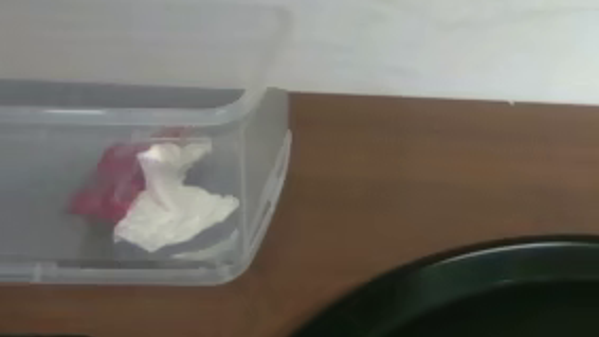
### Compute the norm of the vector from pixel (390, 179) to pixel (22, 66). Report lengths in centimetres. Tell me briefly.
Approximately 36.7 cm.

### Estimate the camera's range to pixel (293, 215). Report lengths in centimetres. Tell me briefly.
Estimated at 45.7 cm.

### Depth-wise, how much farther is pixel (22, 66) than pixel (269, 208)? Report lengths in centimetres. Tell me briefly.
Pixel (22, 66) sits 22.6 cm further back.

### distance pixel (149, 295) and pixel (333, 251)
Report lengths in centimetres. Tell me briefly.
10.5 cm or so.

